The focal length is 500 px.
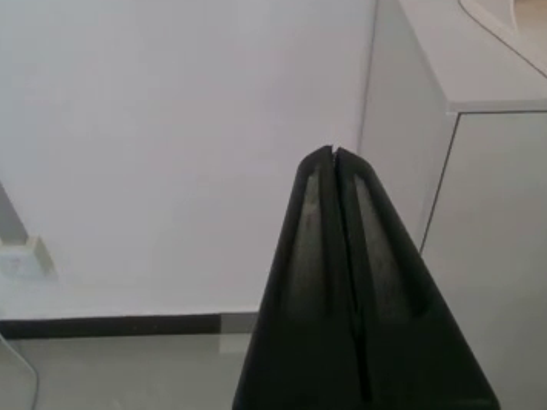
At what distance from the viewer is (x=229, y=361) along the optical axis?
89.3 centimetres

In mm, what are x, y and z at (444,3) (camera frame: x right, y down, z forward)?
(139, -164, 397)

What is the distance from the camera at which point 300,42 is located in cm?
53.2

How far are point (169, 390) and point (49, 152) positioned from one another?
0.45m

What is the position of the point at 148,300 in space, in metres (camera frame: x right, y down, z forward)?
(-0.211, 0.159, 0.861)

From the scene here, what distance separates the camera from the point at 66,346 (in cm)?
92.0

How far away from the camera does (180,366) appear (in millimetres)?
891

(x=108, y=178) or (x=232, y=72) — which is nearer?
(x=232, y=72)

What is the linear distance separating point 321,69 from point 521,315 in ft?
1.06

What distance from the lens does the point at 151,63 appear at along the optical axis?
0.55m

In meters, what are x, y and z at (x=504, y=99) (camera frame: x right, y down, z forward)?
(0.137, -0.063, 0.292)

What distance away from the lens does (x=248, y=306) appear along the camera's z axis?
0.88 meters

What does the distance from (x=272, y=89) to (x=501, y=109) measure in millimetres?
319

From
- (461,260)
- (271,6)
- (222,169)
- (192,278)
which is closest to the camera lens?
(461,260)

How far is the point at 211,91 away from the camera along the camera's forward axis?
22.62 inches

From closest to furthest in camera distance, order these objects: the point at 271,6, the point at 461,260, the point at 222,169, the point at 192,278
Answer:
the point at 461,260 → the point at 271,6 → the point at 222,169 → the point at 192,278

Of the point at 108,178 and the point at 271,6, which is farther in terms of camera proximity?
the point at 108,178

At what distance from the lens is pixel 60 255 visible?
0.77 m

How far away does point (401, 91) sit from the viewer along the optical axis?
41.1 cm

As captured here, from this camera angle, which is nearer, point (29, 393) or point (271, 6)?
point (271, 6)

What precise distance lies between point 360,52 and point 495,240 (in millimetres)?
262

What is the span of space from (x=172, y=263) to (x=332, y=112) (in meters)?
0.36

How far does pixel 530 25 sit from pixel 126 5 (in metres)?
0.37
